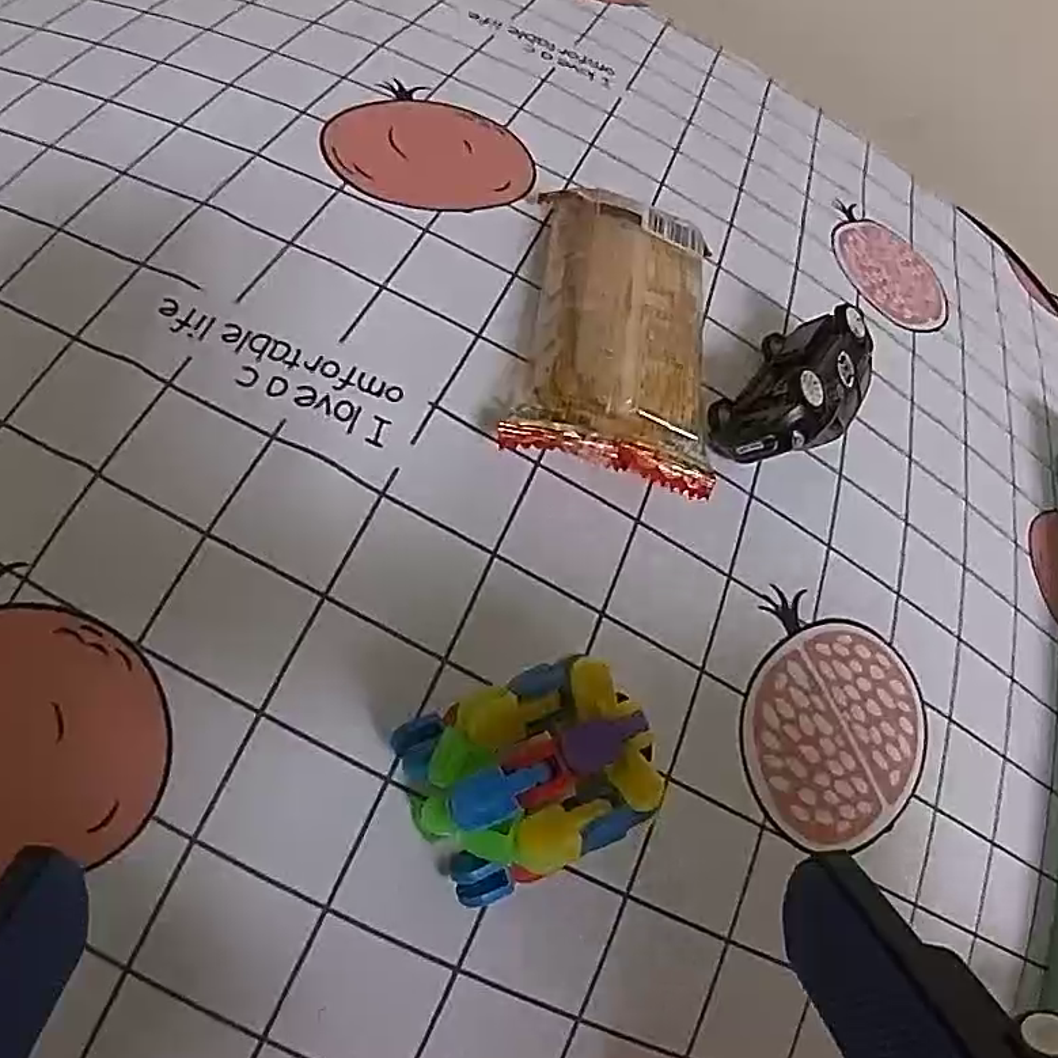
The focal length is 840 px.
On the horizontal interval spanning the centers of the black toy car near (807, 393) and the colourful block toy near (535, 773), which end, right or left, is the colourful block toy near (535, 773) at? left
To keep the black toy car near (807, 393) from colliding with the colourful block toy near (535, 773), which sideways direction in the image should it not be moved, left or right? left
